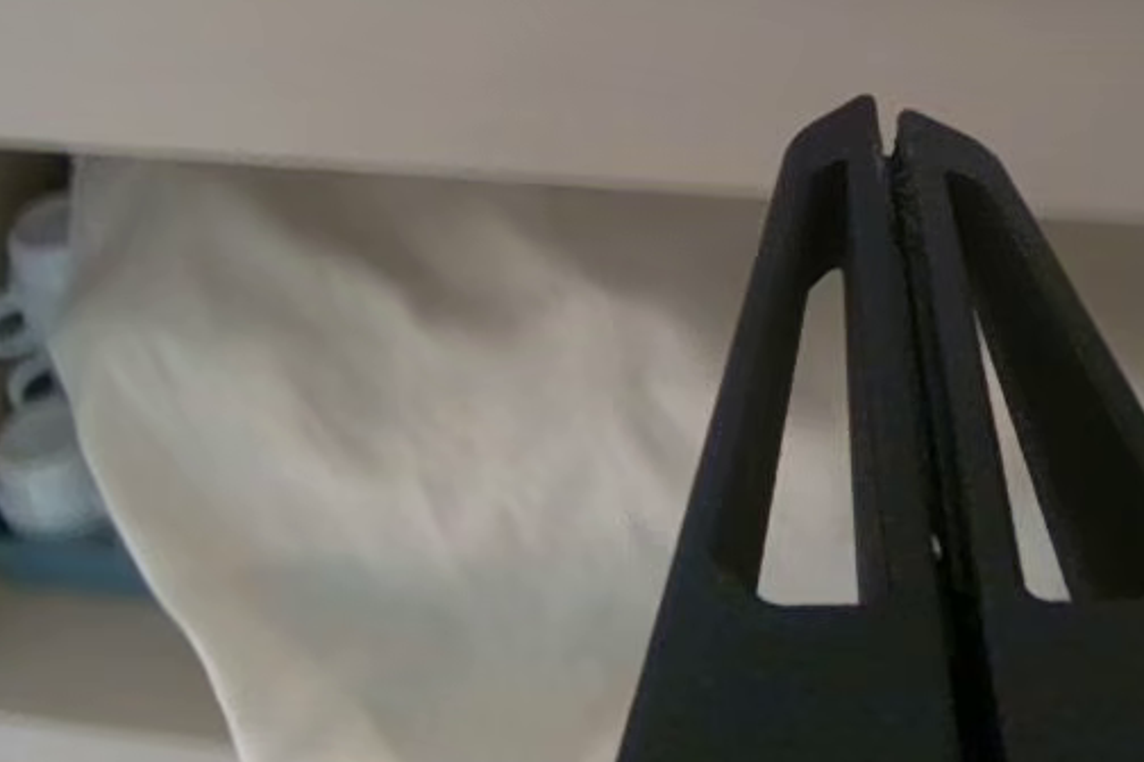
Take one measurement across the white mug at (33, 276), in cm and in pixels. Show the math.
Physical size ≈ 10.5 cm
Opposite edges: (1, 359), (66, 193)
Size in the image = sqrt((66 - 1)^2 + (359 - 193)^2) = 178 px
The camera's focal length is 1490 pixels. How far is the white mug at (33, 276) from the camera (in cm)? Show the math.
Depth = focal length * physical size / size in the image = 1490 * 10.5 / 178 = 87.9 cm
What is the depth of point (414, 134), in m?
0.49
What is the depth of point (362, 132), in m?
0.49
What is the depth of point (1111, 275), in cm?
71.5
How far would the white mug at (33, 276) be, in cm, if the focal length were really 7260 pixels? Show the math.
Depth = focal length * physical size / size in the image = 7260 * 10.5 / 178 = 428.3 cm
